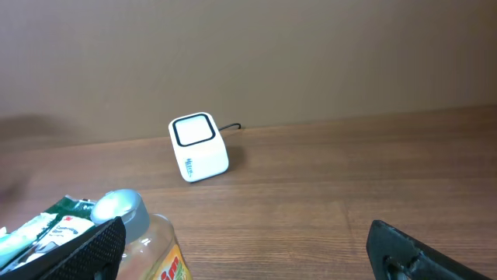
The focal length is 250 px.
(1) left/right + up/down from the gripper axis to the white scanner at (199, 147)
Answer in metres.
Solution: 0.086 metres to the left, 0.129 metres down
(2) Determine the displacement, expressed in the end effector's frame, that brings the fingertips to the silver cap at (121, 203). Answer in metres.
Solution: 0.079 metres to the left, 0.032 metres down, 0.056 metres forward
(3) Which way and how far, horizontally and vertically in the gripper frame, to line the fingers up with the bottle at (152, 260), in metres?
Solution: 0.063 metres to the left, 0.074 metres down
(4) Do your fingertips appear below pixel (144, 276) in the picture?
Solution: no
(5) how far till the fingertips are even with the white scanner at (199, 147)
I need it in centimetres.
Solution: 33.2 centimetres
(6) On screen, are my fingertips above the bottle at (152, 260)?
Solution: yes
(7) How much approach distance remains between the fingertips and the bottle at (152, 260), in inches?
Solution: 1.9 inches
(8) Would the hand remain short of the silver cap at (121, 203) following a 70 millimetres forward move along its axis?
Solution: no
